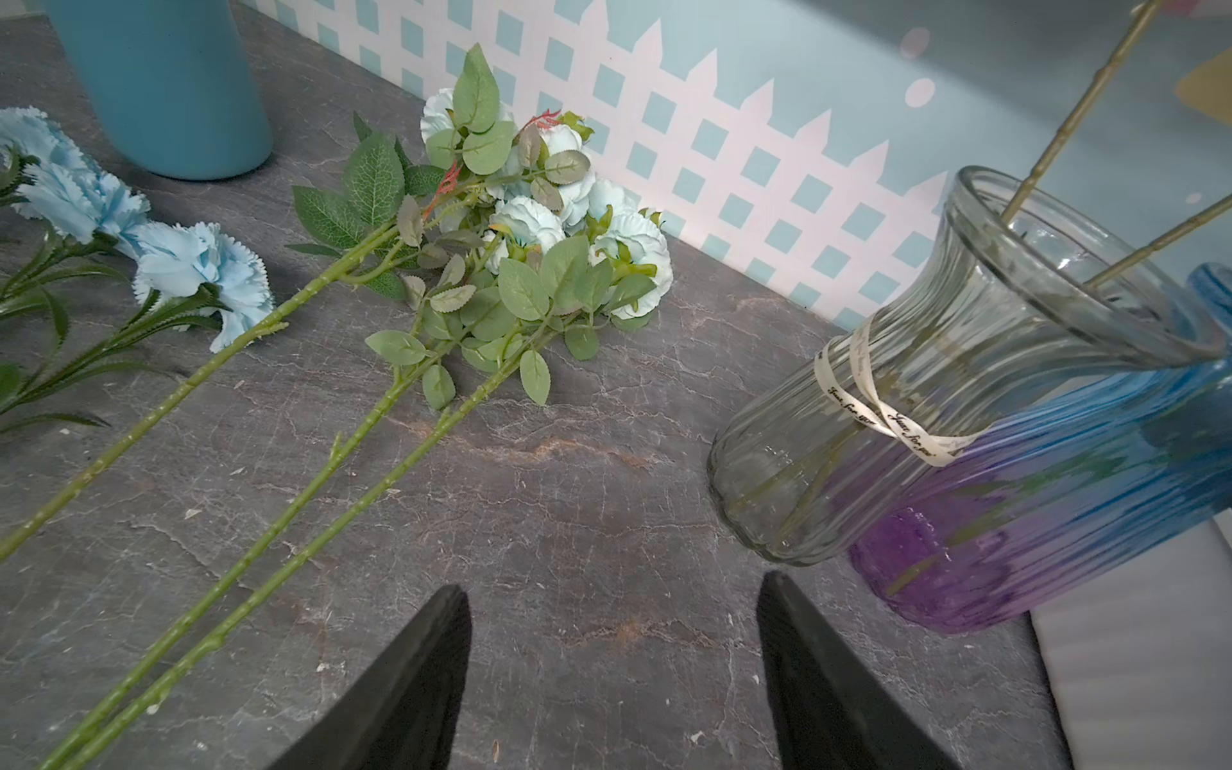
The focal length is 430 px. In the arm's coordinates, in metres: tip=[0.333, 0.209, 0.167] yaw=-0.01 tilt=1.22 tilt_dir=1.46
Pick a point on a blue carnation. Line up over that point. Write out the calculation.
Blue carnation: at (194, 255)
Where the gripper would land: (514, 712)
Offset right in the image: about -0.214 m
Offset up in the image: about 0.176 m
Image right, in the arm's axes = (cos(yaw), sin(yaw)) = (cos(-0.01), sin(-0.01)) = (1.000, -0.010)
Image up, in the arm's axes = (-sin(yaw), cos(yaw)) = (0.010, 1.000)
Move = offset right * image right + offset up * image up = -0.214 * (1.000, -0.010) + 0.176 * (0.010, 1.000) = (-0.212, 0.178) m
Target = tip + move = (0.333, 0.209) + (-0.212, 0.178) = (0.121, 0.387) m
Distance to move = sqrt((-0.212)^2 + 0.178^2) = 0.277 m
Already lined up (within 0.02 m)? 0.277 >= 0.02, so no
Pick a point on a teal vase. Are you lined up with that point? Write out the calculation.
Teal vase: at (156, 54)
Where the gripper would land: (514, 712)
Offset right in the image: about -0.289 m
Offset up in the image: about 0.295 m
Image right, in the arm's axes = (cos(yaw), sin(yaw)) = (cos(-0.01), sin(-0.01)) = (1.000, -0.010)
Image up, in the arm's axes = (-sin(yaw), cos(yaw)) = (0.010, 1.000)
Move = offset right * image right + offset up * image up = -0.289 * (1.000, -0.010) + 0.295 * (0.010, 1.000) = (-0.286, 0.298) m
Target = tip + move = (0.333, 0.209) + (-0.286, 0.298) = (0.047, 0.507) m
Distance to move = sqrt((-0.286)^2 + 0.298^2) = 0.413 m
Lined up (within 0.02 m)? 0.413 >= 0.02, so no
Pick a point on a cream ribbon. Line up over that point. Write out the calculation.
Cream ribbon: at (939, 450)
Where the gripper would land: (514, 712)
Offset right in the image: about 0.167 m
Offset up in the image: about 0.087 m
Image right, in the arm's axes = (cos(yaw), sin(yaw)) = (cos(-0.01), sin(-0.01)) = (1.000, -0.010)
Image up, in the arm's axes = (-sin(yaw), cos(yaw)) = (0.010, 1.000)
Move = offset right * image right + offset up * image up = 0.167 * (1.000, -0.010) + 0.087 * (0.010, 1.000) = (0.168, 0.085) m
Target = tip + move = (0.333, 0.209) + (0.168, 0.085) = (0.501, 0.294) m
Distance to move = sqrt(0.168^2 + 0.085^2) = 0.188 m
Already lined up (within 0.02 m)? 0.188 >= 0.02, so no
